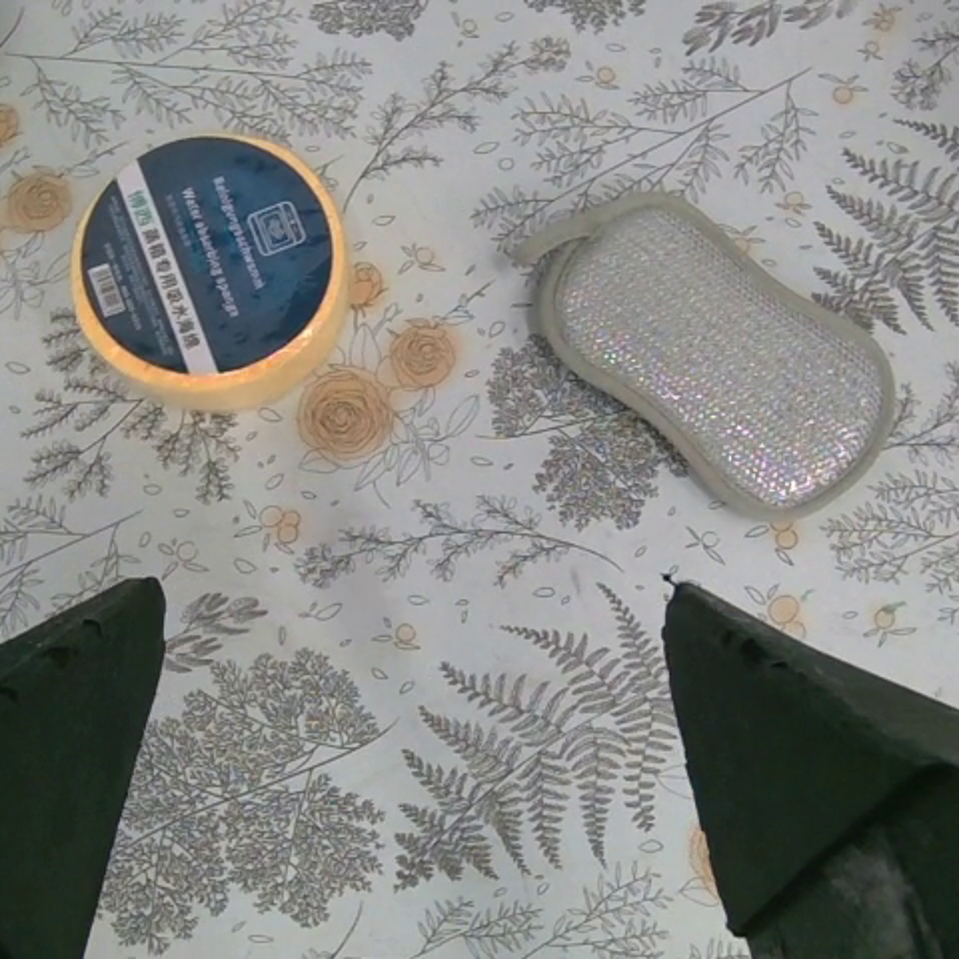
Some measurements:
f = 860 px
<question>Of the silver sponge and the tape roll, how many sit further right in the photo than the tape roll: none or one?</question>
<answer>one</answer>
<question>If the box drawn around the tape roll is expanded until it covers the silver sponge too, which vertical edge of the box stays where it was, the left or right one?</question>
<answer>left</answer>
